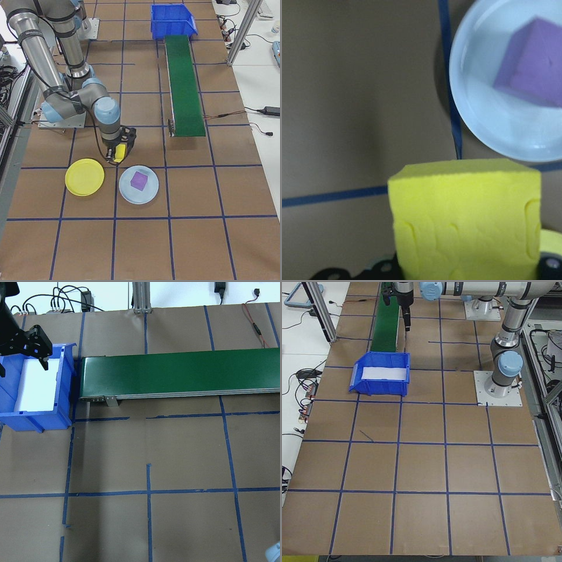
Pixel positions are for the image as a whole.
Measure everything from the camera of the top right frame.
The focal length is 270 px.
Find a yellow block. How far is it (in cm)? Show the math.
Position in the image: (466, 219)
Edge pixels: (393, 219), (540, 219)
Span in the image = 540 - 393 = 147 px
Physical span ≈ 6.0 cm
Depth = focal length * physical span / span in the image = 270 * 6.0 / 147 = 11.0 cm
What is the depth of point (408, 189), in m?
0.109
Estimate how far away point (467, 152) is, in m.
0.298
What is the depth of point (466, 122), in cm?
28.0
